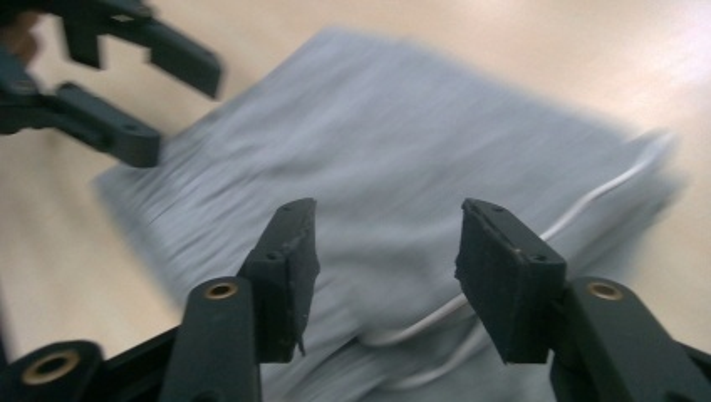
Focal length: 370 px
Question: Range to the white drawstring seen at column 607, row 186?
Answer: Approximately 17.5 cm.

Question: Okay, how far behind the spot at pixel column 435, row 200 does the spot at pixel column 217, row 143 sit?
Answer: Approximately 4.2 cm.

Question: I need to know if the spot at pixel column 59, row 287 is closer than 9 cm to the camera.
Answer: No.

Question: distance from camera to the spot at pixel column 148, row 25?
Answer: Approximately 17.4 cm.

